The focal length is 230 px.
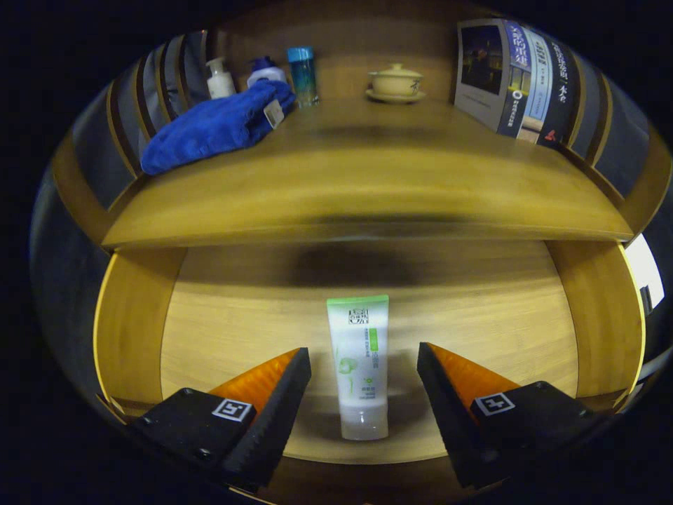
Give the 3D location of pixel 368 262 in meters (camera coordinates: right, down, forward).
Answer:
(0.033, 0.012, 0.237)

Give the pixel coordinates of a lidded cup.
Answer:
(396, 82)

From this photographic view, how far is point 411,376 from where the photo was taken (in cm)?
16.1

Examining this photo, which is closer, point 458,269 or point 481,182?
point 481,182

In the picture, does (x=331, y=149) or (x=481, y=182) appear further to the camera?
(x=331, y=149)

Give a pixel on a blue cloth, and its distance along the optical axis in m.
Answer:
(212, 126), 0.168 m

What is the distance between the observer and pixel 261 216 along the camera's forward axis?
13.4cm

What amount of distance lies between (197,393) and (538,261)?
0.341 metres

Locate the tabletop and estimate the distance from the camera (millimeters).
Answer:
(371, 189), 133 millimeters

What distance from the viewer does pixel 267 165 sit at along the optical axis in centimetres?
17.4

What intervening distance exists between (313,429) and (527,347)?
225 mm

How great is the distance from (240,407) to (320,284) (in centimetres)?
17.4

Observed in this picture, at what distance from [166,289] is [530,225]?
37.7cm

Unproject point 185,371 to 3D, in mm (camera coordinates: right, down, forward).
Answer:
(-181, 151, 185)

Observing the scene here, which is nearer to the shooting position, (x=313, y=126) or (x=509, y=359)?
(x=509, y=359)

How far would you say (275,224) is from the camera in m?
0.128

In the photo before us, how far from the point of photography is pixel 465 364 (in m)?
0.096

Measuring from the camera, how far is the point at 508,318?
0.567 feet

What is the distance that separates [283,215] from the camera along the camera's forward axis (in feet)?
0.429

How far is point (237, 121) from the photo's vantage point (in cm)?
16.9

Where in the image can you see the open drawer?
[132, 329]
